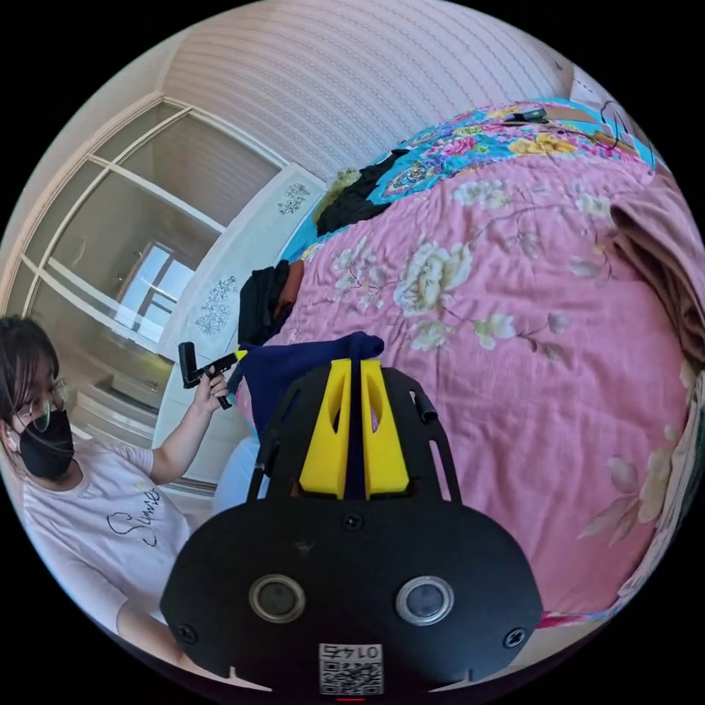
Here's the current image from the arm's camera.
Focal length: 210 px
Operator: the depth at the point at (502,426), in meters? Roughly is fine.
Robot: Approximately 0.18 m.
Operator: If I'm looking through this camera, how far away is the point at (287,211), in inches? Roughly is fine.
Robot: Approximately 54 in.
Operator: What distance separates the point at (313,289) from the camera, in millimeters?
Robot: Approximately 678 mm.
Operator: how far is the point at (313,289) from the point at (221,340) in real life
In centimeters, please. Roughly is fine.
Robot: Approximately 90 cm.
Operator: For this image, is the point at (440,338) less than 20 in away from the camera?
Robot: Yes.
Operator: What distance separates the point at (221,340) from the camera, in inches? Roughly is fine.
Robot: Approximately 47 in.
